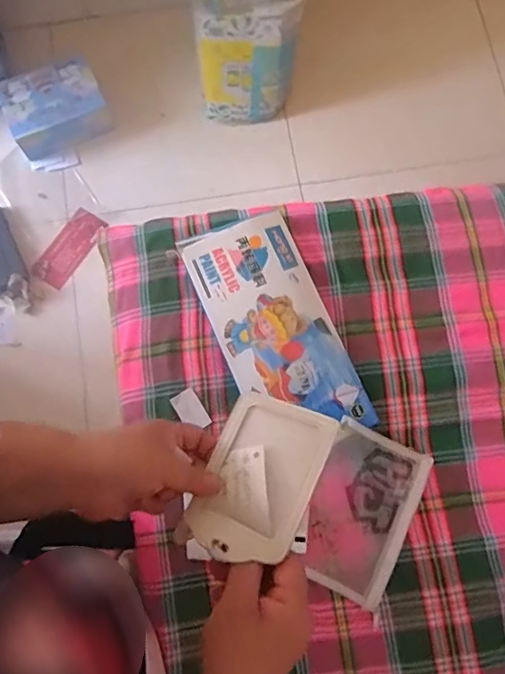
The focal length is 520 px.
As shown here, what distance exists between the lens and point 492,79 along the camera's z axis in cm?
138.6

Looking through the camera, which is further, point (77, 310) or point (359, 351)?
point (77, 310)

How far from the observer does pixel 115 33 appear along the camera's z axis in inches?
51.13

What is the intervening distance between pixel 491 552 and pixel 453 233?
0.42 metres

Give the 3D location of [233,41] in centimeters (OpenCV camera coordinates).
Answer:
(-4.3, -67.3, 117.5)

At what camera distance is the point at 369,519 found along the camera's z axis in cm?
62.5

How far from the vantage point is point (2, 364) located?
48.49 inches

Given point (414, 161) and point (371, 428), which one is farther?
point (414, 161)

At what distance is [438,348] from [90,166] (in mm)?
1039

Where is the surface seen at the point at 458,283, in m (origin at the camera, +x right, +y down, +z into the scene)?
(0.282, -0.074, 0.710)

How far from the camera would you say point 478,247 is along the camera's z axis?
0.72 m

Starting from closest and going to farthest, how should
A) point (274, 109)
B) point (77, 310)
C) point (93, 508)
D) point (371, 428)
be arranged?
1. point (93, 508)
2. point (371, 428)
3. point (77, 310)
4. point (274, 109)

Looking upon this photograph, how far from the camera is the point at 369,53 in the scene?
55.50 inches

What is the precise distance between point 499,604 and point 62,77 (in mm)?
1399

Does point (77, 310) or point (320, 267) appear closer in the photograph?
point (320, 267)

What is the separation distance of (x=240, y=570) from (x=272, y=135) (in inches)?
46.52

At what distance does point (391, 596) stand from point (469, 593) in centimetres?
9.9

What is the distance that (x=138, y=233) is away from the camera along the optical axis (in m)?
0.72

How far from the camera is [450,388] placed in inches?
26.48

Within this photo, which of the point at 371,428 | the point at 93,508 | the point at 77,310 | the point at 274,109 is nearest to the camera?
the point at 93,508

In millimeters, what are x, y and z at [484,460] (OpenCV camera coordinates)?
(296, 158, 661)

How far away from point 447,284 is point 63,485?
55.1cm

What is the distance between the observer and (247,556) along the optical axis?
371 mm
